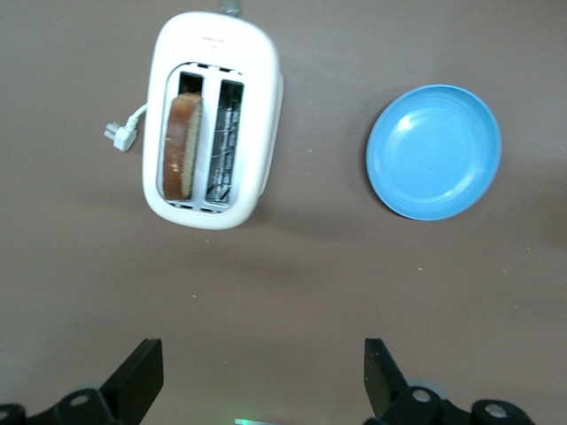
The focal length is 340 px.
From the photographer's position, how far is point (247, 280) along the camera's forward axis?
1.867 feet

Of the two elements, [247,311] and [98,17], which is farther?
[247,311]

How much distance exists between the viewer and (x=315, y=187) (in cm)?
53.5

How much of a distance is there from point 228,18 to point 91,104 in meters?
0.28

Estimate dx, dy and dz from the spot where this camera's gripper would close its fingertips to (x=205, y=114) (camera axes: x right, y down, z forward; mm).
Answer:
(-73, -168, 192)

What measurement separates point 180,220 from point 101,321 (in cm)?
33.4

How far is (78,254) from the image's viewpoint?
55.1cm

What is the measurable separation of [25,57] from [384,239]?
1.944 feet

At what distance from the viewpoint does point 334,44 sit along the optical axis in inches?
19.14

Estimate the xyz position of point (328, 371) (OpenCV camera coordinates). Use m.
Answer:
(0.075, 0.280, 0.615)

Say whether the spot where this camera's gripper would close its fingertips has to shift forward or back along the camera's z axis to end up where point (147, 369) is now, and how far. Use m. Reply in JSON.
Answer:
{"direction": "back", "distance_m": 0.030}

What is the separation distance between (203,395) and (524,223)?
629mm

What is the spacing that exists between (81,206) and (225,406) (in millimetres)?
432

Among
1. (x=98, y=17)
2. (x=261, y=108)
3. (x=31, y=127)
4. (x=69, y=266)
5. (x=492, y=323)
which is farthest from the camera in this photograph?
(x=492, y=323)

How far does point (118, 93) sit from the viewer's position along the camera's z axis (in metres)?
0.49

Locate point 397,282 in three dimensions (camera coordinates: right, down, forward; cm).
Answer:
(18.6, 11.1, 57.6)

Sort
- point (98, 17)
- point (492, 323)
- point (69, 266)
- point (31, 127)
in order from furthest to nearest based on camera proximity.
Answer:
point (492, 323), point (69, 266), point (31, 127), point (98, 17)

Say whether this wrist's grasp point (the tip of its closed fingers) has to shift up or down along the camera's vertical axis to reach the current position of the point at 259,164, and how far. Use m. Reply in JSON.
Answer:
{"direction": "up", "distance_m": 0.118}

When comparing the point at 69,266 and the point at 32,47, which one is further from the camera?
the point at 69,266

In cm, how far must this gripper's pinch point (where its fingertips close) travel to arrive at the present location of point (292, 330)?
45.1

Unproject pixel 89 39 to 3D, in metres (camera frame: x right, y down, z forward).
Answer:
(-0.276, -0.248, 0.476)

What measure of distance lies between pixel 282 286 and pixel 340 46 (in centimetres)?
37.9

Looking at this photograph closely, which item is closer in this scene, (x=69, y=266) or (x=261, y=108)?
(x=261, y=108)

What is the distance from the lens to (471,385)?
630 mm

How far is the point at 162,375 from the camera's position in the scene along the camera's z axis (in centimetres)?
15.2

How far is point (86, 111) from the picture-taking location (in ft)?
1.64

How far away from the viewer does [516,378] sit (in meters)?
0.63
